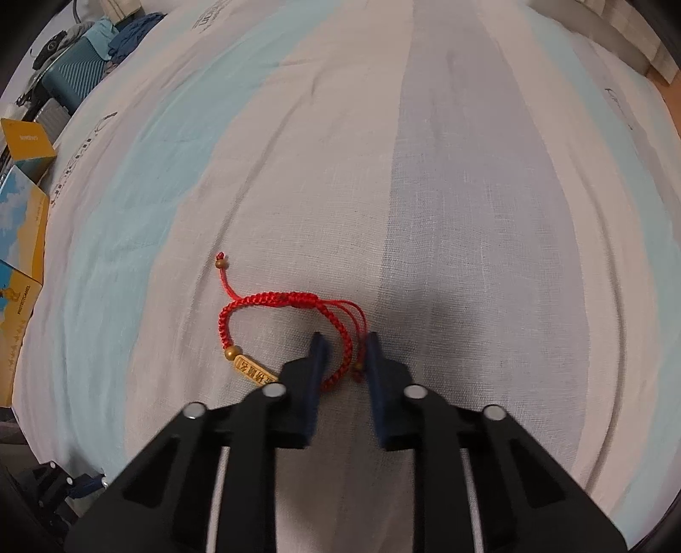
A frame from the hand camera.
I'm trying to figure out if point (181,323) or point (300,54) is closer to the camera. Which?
Point (181,323)
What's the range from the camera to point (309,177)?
15.8 centimetres
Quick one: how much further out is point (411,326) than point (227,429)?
5.9 centimetres
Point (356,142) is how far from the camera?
16.8 centimetres
